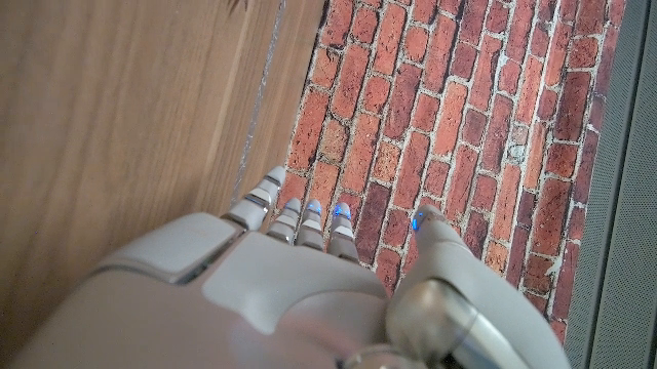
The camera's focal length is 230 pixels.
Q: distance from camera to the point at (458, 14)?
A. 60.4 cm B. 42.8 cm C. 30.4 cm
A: A
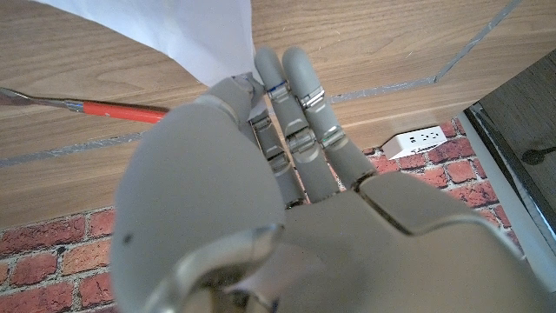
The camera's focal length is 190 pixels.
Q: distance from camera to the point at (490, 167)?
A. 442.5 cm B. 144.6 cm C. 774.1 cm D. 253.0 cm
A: B
